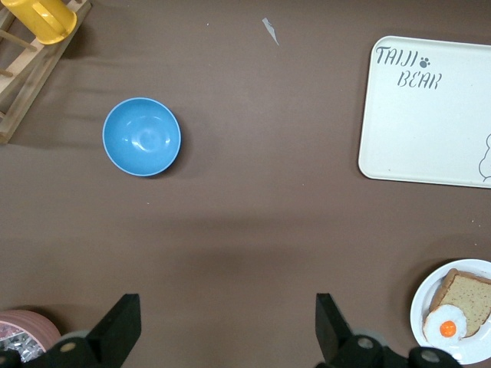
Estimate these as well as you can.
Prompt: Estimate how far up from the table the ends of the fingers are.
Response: About 41.3 cm.

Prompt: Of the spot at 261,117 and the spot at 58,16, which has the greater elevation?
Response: The spot at 58,16.

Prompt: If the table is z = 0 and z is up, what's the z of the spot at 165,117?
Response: About 1.7 cm.

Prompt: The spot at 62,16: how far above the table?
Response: About 3.8 cm.

